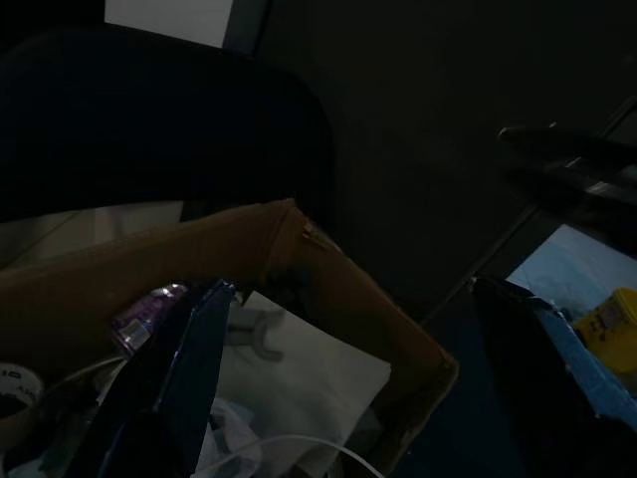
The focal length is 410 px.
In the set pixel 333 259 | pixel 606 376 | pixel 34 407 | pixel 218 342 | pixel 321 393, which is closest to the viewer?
pixel 606 376

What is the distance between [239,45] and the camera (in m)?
0.55

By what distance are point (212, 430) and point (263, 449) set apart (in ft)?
0.16

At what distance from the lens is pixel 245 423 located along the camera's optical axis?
32.2 cm

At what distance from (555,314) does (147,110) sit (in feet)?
1.40

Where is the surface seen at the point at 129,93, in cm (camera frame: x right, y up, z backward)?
(-19.1, 14.0, -40.0)

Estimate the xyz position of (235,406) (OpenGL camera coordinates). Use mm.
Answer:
(-72, -138, -328)

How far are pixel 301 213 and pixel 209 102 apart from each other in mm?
179

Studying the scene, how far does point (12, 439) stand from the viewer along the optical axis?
0.970 ft

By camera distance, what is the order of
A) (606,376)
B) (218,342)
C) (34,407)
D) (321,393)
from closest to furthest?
(606,376) < (218,342) < (34,407) < (321,393)

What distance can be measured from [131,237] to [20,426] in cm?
16.4

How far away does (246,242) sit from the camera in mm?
506

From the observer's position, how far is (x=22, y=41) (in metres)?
0.35

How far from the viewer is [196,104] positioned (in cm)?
44.6

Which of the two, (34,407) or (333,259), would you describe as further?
(333,259)

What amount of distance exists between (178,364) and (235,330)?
0.39m

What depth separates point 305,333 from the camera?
0.46 m

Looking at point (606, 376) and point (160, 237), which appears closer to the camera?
point (606, 376)

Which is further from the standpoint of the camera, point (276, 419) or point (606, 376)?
point (276, 419)

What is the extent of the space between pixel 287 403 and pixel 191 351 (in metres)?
0.34

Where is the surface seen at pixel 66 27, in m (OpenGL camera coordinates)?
(-0.232, 0.187, -0.365)

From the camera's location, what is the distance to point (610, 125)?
534 mm

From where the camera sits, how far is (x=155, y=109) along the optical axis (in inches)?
16.49
